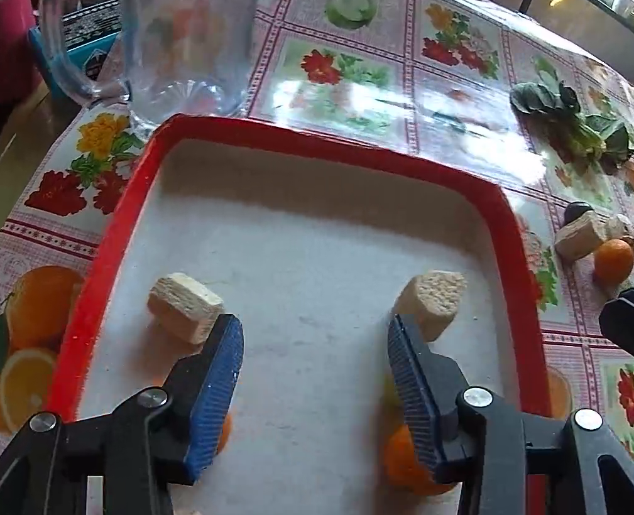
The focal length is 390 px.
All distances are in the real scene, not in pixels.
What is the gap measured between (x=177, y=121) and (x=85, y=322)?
0.116 meters

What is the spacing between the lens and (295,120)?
0.840 ft

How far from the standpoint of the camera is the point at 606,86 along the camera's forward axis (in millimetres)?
397

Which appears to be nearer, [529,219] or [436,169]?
[436,169]

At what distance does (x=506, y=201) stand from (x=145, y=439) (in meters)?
0.220

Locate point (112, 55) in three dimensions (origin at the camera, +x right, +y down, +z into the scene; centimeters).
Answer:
(-15.0, -14.3, 22.4)

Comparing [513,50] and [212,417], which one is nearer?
[212,417]

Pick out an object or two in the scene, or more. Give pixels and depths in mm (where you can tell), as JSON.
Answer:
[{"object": "worktop", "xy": [366, 81], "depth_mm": 291}, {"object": "loose orange", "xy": [614, 260], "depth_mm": 222}, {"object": "red-rimmed tray", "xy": [108, 245], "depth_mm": 147}, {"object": "small orange", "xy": [409, 459]}]

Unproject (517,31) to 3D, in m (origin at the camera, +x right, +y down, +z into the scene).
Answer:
(0.248, -0.271, 0.367)

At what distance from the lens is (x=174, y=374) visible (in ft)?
0.291

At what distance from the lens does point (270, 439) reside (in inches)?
5.79

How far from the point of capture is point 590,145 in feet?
0.986

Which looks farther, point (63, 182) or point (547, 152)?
point (547, 152)

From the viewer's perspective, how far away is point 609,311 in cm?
13.4

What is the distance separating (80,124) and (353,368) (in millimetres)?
230

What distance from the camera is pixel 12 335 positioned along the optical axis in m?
0.140

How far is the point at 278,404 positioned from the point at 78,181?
0.546 ft

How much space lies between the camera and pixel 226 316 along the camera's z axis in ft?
0.384
